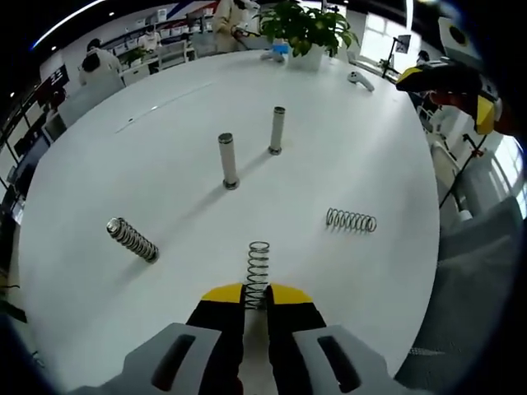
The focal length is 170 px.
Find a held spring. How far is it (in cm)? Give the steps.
Position in the image: (257, 263)
Endpoints: (246, 275), (268, 275)
Apparent size = 268 - 246 = 22 px
Actual size ≈ 1.6 cm
Distance = focal length × actual size / apparent size = 170 × 1.6 / 22 = 12.4 cm
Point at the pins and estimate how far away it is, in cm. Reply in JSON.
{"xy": [228, 160], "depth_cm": 14.3}
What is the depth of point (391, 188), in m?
0.184
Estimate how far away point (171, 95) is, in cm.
33.9
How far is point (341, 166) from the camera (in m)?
0.199
